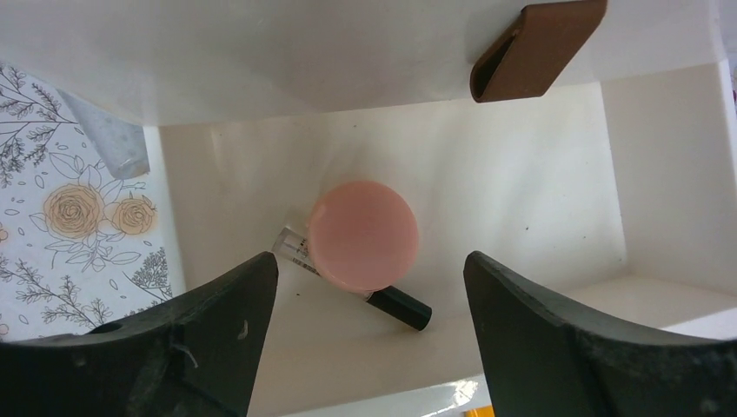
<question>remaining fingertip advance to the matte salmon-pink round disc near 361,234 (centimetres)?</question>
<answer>2.6 cm</answer>
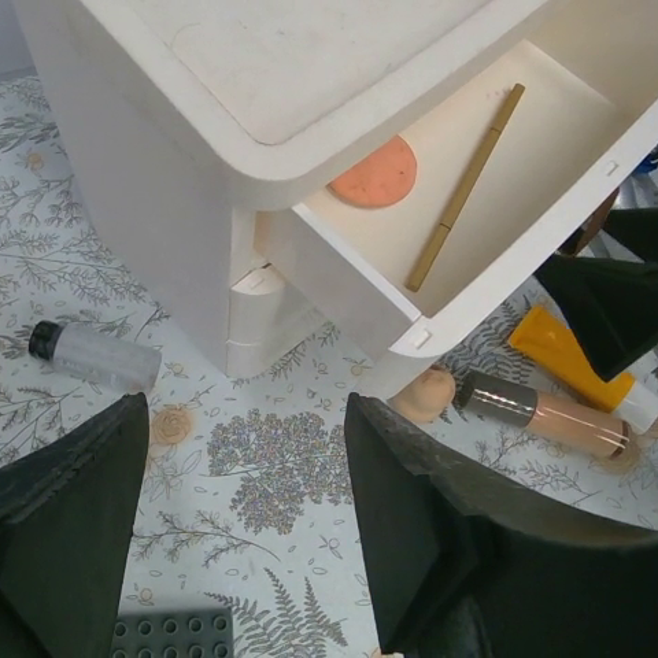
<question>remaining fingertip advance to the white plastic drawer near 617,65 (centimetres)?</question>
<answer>25.2 cm</answer>
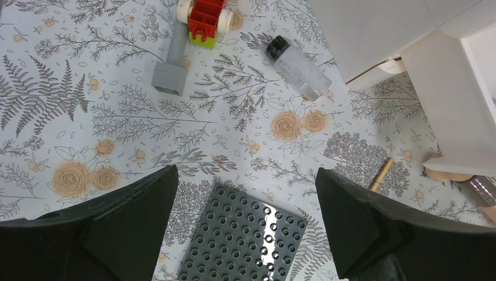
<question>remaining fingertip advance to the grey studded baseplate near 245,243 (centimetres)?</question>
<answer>2.5 cm</answer>
